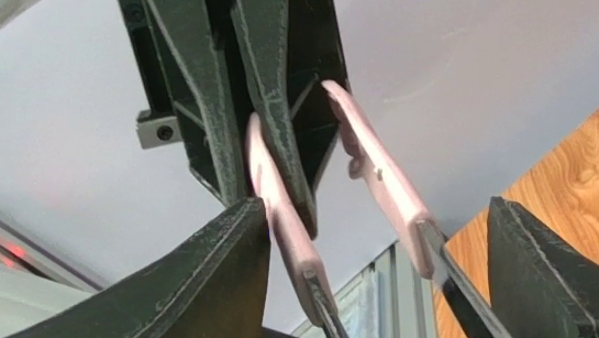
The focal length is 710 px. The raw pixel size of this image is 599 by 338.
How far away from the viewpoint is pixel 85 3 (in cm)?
64.3

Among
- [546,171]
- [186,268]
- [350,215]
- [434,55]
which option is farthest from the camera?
[350,215]

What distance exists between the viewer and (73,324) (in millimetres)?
85

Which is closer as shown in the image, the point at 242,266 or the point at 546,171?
the point at 242,266

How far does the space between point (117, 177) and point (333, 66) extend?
1.671ft

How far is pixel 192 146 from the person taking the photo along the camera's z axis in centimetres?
25.1

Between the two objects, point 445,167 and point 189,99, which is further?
point 445,167

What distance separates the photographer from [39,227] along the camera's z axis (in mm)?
758

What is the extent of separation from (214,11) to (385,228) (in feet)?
1.739

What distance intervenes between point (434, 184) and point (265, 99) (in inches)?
19.97

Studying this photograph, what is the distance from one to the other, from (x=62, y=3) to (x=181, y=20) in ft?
1.564

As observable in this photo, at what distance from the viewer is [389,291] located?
0.669 m

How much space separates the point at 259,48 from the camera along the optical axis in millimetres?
206

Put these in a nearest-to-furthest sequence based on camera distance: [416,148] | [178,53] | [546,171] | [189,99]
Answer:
[178,53], [189,99], [546,171], [416,148]

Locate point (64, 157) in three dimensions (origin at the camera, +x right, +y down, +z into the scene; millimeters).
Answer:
(-227, -12, 719)

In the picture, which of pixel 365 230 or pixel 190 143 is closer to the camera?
pixel 190 143

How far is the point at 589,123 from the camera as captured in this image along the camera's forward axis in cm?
56.7

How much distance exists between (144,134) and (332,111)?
0.069 metres

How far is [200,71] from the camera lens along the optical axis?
0.207 meters

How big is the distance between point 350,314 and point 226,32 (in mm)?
531

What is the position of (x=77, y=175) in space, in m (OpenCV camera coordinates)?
(-0.216, 0.006, 0.727)

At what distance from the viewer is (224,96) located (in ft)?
0.668

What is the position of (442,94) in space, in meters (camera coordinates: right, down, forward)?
(0.133, -0.069, 0.642)
